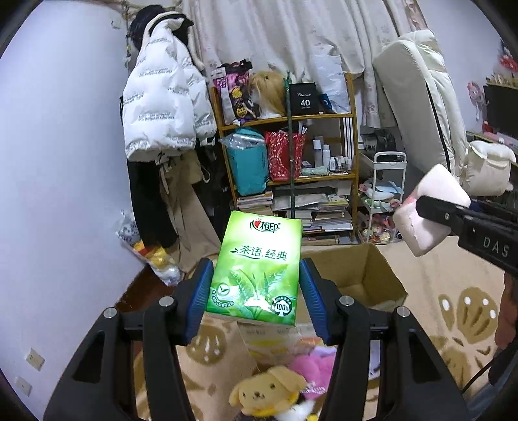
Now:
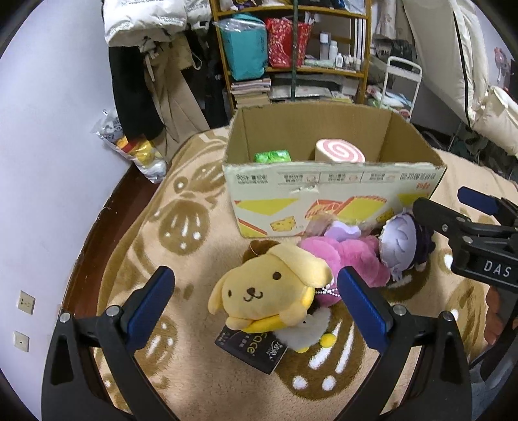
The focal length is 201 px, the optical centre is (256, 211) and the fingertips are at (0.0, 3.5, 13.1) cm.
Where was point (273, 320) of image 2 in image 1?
[271, 409]
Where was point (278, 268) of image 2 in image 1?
[273, 382]
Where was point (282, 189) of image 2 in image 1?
[276, 335]
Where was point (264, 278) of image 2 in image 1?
[265, 387]
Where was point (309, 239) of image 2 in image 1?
[298, 359]
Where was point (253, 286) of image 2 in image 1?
[258, 391]
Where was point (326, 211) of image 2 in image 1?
[309, 342]
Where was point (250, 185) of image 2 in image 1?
[255, 333]
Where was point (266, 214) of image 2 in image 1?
[266, 347]
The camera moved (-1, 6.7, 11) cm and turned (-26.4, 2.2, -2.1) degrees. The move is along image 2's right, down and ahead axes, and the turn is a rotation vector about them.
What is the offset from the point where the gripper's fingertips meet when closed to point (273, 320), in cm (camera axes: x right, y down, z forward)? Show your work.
Same point in image 1: (271, 409)
Lens distortion: too large to triangulate
Depth by eye ≈ 13.6 cm
Right of the camera ≈ 1.3 cm
Down from the camera ≈ 8.3 cm
From the fingertips = (right, down, depth) - fingertips = (1.3, 8.3, 13.6) - (0.0, 3.5, 13.1) = (1.3, 4.8, 0.5) cm
Between the fingers? no
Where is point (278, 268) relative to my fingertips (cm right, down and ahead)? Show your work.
Same point in image 1: (273, 382)
Lens distortion: too large to triangulate
Depth by eye ≈ 14.0 cm
Right of the camera ≈ 1.6 cm
Down from the camera ≈ 4.2 cm
From the fingertips = (right, down, depth) - fingertips = (1.6, 4.2, 14.0) - (0.0, 3.5, 13.1) = (1.6, 0.7, 0.9) cm
Between the fingers? maybe
